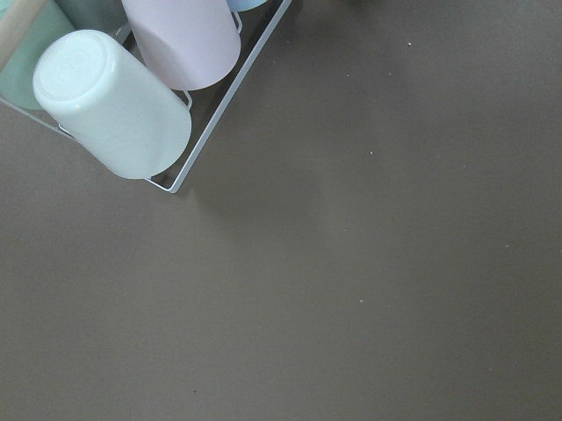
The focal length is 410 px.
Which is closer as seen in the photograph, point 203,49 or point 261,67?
point 203,49

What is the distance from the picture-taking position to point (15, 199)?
1.300ft

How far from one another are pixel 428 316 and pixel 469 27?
0.27m

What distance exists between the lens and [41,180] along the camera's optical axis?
0.40 metres

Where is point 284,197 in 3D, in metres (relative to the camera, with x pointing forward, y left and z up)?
(0.375, -0.002, 0.014)

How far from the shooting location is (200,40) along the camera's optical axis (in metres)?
0.27

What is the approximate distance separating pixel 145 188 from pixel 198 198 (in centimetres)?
5.3

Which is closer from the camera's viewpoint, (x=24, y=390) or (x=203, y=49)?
(x=203, y=49)

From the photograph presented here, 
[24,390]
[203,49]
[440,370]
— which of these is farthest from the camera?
[24,390]

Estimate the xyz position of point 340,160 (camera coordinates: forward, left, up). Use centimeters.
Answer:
(37.4, -5.4, 4.8)

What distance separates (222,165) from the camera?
0.38 metres

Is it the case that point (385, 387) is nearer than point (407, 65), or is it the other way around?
point (385, 387)

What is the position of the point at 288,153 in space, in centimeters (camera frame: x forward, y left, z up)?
(37.9, -0.7, 5.6)

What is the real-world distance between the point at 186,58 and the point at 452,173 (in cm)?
24.4

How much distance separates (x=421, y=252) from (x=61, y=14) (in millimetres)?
337

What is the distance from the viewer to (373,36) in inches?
15.18

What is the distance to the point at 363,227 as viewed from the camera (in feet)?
1.20

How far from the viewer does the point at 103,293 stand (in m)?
0.38

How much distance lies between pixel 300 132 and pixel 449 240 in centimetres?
16.4

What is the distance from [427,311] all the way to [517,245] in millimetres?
97

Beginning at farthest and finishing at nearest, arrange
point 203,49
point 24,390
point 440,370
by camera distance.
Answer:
point 24,390 → point 440,370 → point 203,49

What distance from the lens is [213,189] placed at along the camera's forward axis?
381mm

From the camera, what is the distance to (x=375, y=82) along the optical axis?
38.0 cm
